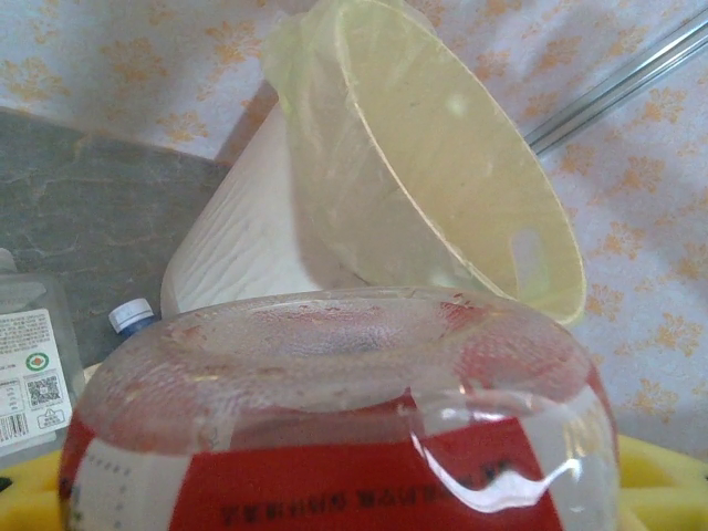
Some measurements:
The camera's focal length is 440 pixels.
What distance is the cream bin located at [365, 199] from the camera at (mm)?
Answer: I'd estimate 209 millimetres.
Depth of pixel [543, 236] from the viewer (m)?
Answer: 0.380 metres or so.
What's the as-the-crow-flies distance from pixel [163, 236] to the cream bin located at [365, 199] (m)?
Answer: That's roughly 0.316 metres.
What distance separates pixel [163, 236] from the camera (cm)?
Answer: It's about 45.2 centimetres away.
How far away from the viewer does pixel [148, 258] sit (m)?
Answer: That's 0.430 metres.
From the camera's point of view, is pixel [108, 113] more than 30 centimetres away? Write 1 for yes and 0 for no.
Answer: 1
